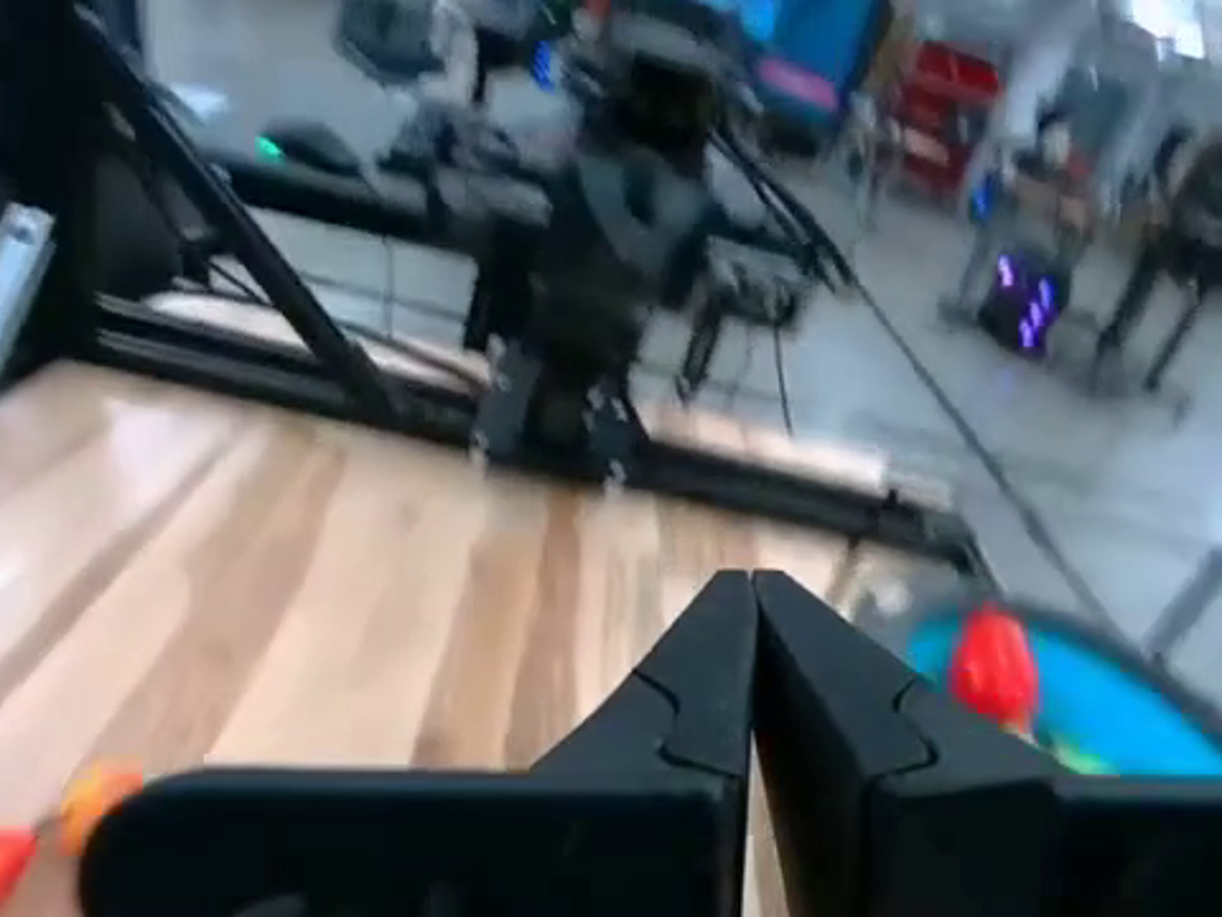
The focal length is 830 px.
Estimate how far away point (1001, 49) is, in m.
4.310
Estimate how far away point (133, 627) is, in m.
0.419
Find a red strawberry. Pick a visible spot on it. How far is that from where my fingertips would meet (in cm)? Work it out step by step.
Where the fingertips would meet: at (755, 604), depth: about 10.9 cm
Red strawberry: at (994, 668), depth: about 41.4 cm
Ahead = object depth - fingertip depth = 41.4 - 10.9 = 30.5 cm
Right of the fingertips: about 15.0 cm
Down from the fingertips: about 8.4 cm
Total distance = sqrt(ahead^2 + right^2 + down^2) = sqrt(30.5^2 + 15.0^2 + 8.4^2) = 35.0 cm
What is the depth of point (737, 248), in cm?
39.0
